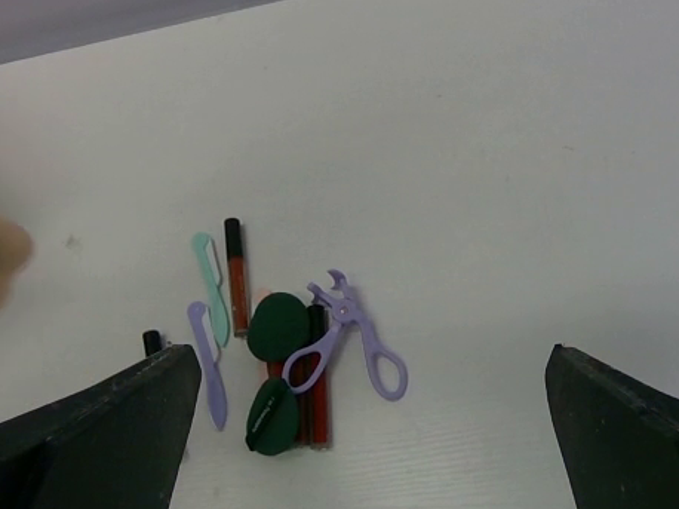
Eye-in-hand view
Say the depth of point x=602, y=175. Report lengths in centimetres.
42.4 centimetres
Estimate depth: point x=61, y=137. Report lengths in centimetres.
60.5 centimetres
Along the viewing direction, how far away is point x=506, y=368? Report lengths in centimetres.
38.0 centimetres
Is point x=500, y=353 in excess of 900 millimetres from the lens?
No
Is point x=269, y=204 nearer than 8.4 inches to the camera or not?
No
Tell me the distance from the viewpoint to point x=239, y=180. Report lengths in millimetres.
515 millimetres
